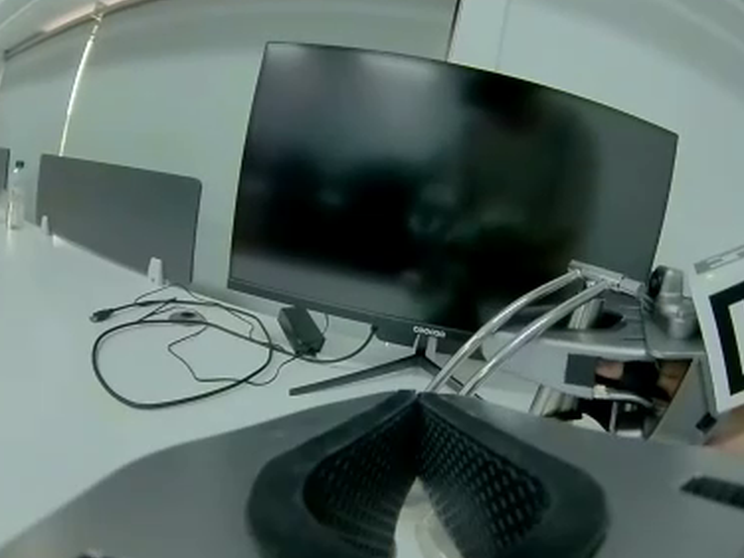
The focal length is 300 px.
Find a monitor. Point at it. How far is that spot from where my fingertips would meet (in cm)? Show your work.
Where the fingertips would meet: pixel (437, 390), depth ≈ 11.0 cm
Monitor: pixel (446, 196), depth ≈ 37.4 cm
Ahead = object depth - fingertip depth = 37.4 - 11.0 = 26.4 cm
Right of the fingertips ≈ 2.9 cm
Down from the fingertips ≈ -12.5 cm
Distance = √(ahead² + right² + down²) = √(26.4² + 2.9² + (-12.5)²) = 29.4 cm
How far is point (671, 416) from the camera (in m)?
0.13
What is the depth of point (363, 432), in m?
0.08
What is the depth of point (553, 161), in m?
0.36
